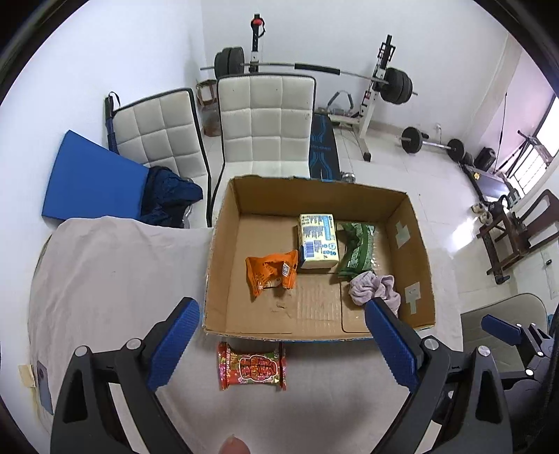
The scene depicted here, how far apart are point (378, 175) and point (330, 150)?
52.2 centimetres

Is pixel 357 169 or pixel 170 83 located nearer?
pixel 170 83

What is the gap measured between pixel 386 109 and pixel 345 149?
0.769 m

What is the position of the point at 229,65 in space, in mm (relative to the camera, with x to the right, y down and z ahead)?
(-397, -1304, 1204)

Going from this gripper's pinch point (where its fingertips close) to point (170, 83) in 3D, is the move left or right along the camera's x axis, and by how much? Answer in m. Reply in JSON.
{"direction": "left", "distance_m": 0.718}

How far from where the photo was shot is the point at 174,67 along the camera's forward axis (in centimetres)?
95.3

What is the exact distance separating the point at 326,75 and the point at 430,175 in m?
1.434

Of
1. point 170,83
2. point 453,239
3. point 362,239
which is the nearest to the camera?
point 362,239

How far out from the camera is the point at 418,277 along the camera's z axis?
11.79 inches

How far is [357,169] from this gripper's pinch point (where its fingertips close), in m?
1.793

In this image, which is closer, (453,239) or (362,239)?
(362,239)

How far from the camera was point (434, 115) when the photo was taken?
1684mm

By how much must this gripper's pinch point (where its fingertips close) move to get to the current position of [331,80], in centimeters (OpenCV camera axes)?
(46.8, -150.2, 144.4)

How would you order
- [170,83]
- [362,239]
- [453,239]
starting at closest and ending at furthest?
[362,239]
[170,83]
[453,239]

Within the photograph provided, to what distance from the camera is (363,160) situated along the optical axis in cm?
176.2

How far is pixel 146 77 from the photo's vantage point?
2.397 ft

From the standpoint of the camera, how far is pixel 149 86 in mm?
795

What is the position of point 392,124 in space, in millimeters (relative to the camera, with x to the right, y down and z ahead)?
(1258, -1291, 1968)

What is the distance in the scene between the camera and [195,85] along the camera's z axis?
1319 millimetres

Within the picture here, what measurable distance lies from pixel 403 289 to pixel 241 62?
1.780 meters

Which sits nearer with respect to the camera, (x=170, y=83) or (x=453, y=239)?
(x=170, y=83)

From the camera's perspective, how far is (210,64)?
1.419 meters

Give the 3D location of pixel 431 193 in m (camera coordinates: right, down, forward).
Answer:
(1.417, -0.419, 1.644)

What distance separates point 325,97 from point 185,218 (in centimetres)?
182.4

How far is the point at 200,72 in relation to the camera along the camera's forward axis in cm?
131.9

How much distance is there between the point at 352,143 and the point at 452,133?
4.955ft
